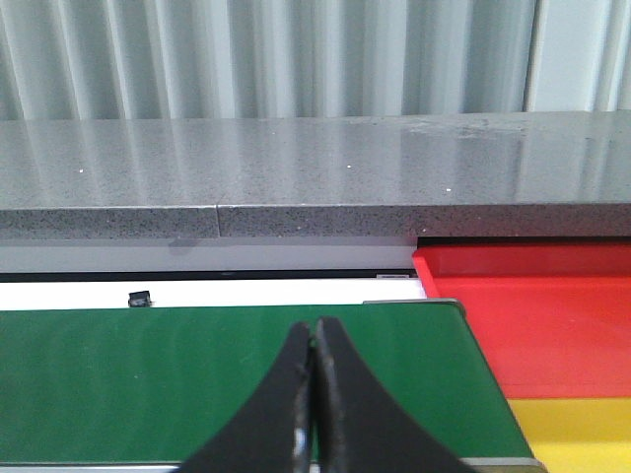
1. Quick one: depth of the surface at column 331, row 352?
Around 9.4cm.
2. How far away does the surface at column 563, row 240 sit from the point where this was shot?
It's roughly 53.1cm from the lens.
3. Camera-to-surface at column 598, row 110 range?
Somewhere near 98.0cm.
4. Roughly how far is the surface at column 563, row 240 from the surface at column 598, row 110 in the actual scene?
Roughly 59.4cm in a straight line.
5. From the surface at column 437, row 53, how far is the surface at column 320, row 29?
Just about 23.4cm.
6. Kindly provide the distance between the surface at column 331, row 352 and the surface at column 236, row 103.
Roughly 95.1cm in a straight line.
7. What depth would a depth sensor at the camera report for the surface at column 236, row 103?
Maybe 99.2cm.
